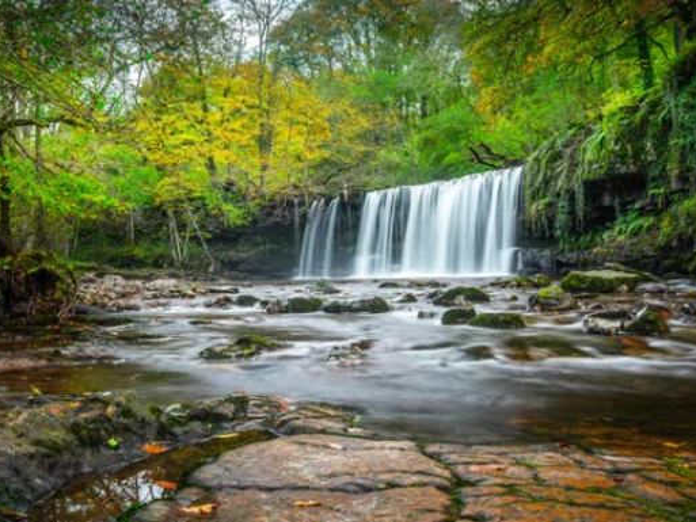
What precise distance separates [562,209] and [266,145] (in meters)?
10.6

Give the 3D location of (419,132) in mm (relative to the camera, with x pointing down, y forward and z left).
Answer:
(-6808, 30027, -3779)

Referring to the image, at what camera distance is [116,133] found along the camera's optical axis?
4.40m

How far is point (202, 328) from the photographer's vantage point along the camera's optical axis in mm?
8459

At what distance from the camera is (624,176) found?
15.7 metres

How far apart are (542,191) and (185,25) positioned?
51.4ft

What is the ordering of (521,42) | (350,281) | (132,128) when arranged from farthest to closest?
(350,281) → (521,42) → (132,128)

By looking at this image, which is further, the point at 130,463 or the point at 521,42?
the point at 521,42

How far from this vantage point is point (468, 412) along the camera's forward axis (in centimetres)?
373

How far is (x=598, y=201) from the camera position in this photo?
1651 cm

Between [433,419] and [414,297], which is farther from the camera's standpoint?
[414,297]

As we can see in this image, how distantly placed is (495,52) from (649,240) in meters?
8.98

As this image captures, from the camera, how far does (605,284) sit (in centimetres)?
1163

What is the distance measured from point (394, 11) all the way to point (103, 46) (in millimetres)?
22712

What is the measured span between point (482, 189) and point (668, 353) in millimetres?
14974

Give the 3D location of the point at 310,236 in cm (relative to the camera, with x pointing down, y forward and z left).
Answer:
(-111, 2567, 174)

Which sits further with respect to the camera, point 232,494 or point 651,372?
point 651,372

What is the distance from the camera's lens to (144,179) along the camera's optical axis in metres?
19.3

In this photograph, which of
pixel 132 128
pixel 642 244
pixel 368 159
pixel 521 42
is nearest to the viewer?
pixel 132 128

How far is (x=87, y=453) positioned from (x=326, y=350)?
13.7ft

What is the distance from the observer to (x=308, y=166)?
23924mm

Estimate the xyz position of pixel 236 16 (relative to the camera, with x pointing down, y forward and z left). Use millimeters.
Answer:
(-7577, 17436, 3459)

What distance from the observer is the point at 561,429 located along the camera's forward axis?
3299mm
